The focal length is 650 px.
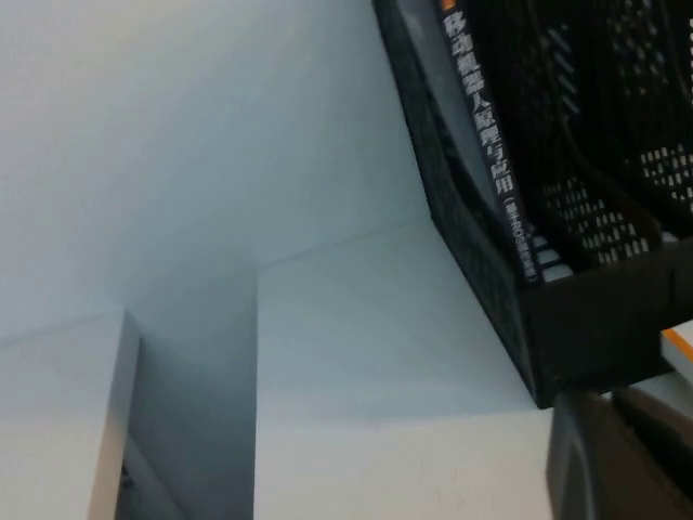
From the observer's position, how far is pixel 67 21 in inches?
20.46

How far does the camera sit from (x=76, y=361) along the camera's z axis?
62.5 cm

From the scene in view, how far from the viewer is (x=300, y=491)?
0.425 meters

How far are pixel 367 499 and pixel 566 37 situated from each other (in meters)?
0.388

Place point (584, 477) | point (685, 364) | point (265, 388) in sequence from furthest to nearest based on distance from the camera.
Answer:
point (265, 388), point (685, 364), point (584, 477)

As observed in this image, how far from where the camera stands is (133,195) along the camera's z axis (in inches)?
23.82

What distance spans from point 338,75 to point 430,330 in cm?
23.3

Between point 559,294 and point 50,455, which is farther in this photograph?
point 50,455

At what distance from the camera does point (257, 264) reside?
657mm

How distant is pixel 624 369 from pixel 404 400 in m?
0.146

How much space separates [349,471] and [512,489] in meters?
0.104

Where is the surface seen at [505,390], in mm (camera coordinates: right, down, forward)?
(111, 83, 449)

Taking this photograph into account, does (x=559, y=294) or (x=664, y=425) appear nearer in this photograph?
(x=664, y=425)

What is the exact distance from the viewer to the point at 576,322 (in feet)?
1.279

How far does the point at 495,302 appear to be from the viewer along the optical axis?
45.4 centimetres

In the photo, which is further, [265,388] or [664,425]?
[265,388]

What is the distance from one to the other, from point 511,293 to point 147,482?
540 millimetres

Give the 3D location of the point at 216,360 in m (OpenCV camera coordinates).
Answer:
(-0.137, 0.099, 0.710)

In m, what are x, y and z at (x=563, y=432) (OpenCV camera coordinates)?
(0.035, 0.026, 0.104)

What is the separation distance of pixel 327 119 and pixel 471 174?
0.224 meters

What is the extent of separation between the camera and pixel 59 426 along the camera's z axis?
553mm

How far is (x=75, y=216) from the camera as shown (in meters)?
0.610

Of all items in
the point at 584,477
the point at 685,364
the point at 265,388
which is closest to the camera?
the point at 584,477
